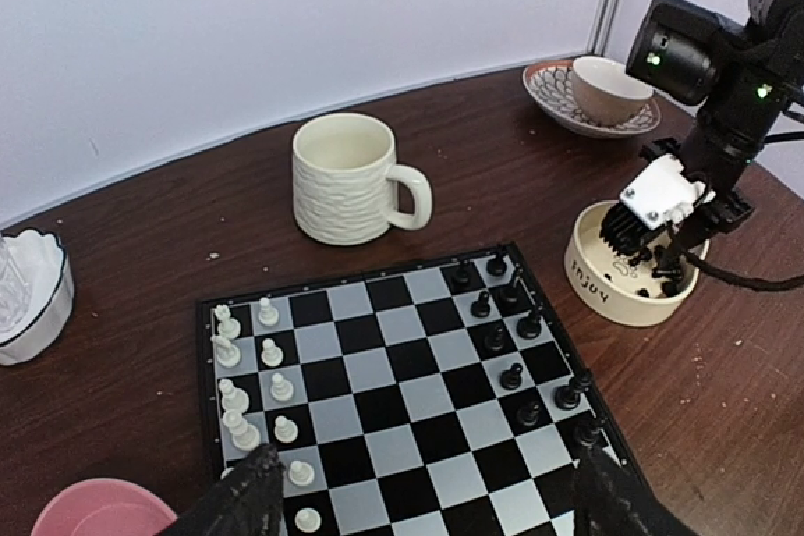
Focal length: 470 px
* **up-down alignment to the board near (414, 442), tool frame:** 6 in down.
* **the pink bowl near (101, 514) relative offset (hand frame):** 9 in to the left, then 7 in down, then 2 in forward.
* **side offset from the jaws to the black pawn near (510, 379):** 2 in to the right.
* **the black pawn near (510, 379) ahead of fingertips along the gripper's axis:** 7 in.
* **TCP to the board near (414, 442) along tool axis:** 6 in.
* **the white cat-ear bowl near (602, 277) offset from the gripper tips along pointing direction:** 10 in.
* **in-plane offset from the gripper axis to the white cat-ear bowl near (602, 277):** 6 in to the right, then 4 in down.
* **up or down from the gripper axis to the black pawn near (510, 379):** Down.
